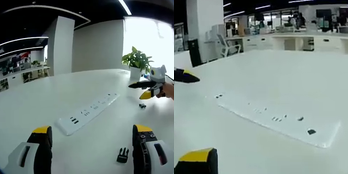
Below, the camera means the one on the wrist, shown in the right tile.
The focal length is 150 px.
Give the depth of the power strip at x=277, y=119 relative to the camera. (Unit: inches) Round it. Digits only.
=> 9
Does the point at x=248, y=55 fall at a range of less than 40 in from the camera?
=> Yes.
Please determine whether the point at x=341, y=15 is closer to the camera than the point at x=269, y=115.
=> No.
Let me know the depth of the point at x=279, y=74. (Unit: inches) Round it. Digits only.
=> 17
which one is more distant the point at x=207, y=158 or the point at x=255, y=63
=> point at x=255, y=63
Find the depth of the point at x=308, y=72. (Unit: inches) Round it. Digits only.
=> 16
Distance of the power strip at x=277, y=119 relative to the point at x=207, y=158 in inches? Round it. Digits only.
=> 6
